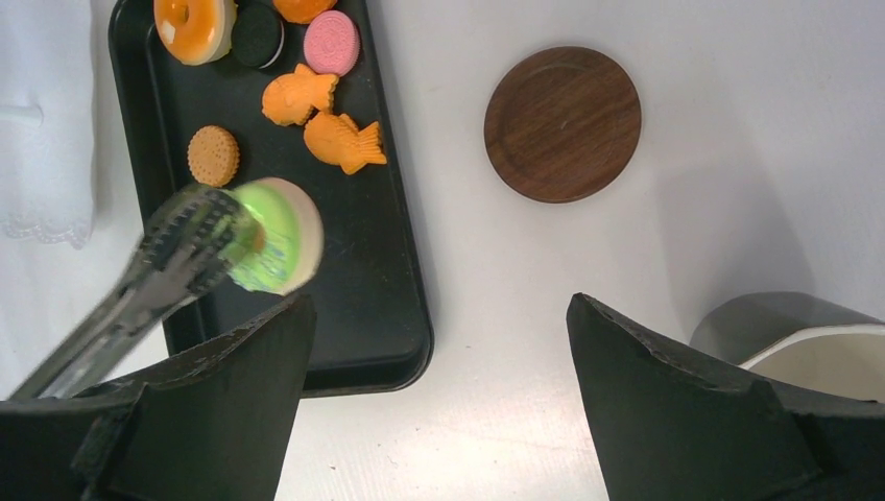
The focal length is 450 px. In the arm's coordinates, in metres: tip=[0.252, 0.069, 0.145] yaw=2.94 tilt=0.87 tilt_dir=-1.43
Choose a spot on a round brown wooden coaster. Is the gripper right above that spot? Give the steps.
Round brown wooden coaster: pixel (564, 117)
Where the gripper would land: (525, 258)
Gap right in the picture ≈ 0.022 m
Gap up in the picture ≈ 0.082 m
Picture right, in the arm's axes = (cos(yaw), sin(yaw)) = (cos(2.94), sin(2.94)) = (-0.980, 0.200)
Picture up, in the arm's axes = (-sin(yaw), cos(yaw)) = (-0.200, -0.980)
Move = gap right × picture right + gap up × picture up = 0.022 × (-0.980, 0.200) + 0.082 × (-0.200, -0.980) = (-0.038, -0.076) m
New position = tip + move = (0.252, 0.069) + (-0.038, -0.076) = (0.214, -0.007) m
Length of the move = √((-0.038)² + (-0.076)²) = 0.085 m
Lined up (within 0.02 m)? 0.085 ≥ 0.02, so no
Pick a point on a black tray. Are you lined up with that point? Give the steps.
Black tray: pixel (373, 343)
Where the gripper would land: (525, 258)
Gap right in the picture ≈ -0.108 m
Gap up in the picture ≈ -0.066 m
Picture right, in the arm's axes = (cos(yaw), sin(yaw)) = (cos(2.94), sin(2.94)) = (-0.980, 0.200)
Picture up, in the arm's axes = (-sin(yaw), cos(yaw)) = (-0.200, -0.980)
Move = gap right × picture right + gap up × picture up = -0.108 × (-0.980, 0.200) + (-0.066) × (-0.200, -0.980) = (0.119, 0.043) m
New position = tip + move = (0.252, 0.069) + (0.119, 0.043) = (0.371, 0.112) m
Length of the move = √(0.119² + 0.043²) = 0.127 m
Lined up (within 0.02 m)? 0.127 ≥ 0.02, so no
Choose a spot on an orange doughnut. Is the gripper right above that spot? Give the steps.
Orange doughnut: pixel (194, 21)
Where the gripper would land: (525, 258)
Gap right in the picture ≈ -0.238 m
Gap up in the picture ≈ 0.167 m
Picture right, in the arm's axes = (cos(yaw), sin(yaw)) = (cos(2.94), sin(2.94)) = (-0.980, 0.200)
Picture up, in the arm's axes = (-sin(yaw), cos(yaw)) = (-0.200, -0.980)
Move = gap right × picture right + gap up × picture up = -0.238 × (-0.980, 0.200) + 0.167 × (-0.200, -0.980) = (0.200, -0.211) m
New position = tip + move = (0.252, 0.069) + (0.200, -0.211) = (0.452, -0.142) m
Length of the move = √(0.200² + (-0.211)²) = 0.291 m
Lined up (within 0.02 m)? 0.291 ≥ 0.02, so no
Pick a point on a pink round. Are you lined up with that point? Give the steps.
Pink round: pixel (330, 37)
Where the gripper would land: (525, 258)
Gap right in the picture ≈ -0.135 m
Gap up in the picture ≈ 0.148 m
Picture right, in the arm's axes = (cos(yaw), sin(yaw)) = (cos(2.94), sin(2.94)) = (-0.980, 0.200)
Picture up, in the arm's axes = (-sin(yaw), cos(yaw)) = (-0.200, -0.980)
Move = gap right × picture right + gap up × picture up = -0.135 × (-0.980, 0.200) + 0.148 × (-0.200, -0.980) = (0.103, -0.172) m
New position = tip + move = (0.252, 0.069) + (0.103, -0.172) = (0.355, -0.103) m
Length of the move = √(0.103² + (-0.172)²) = 0.200 m
Lined up (within 0.02 m)? 0.200 ≥ 0.02, so no
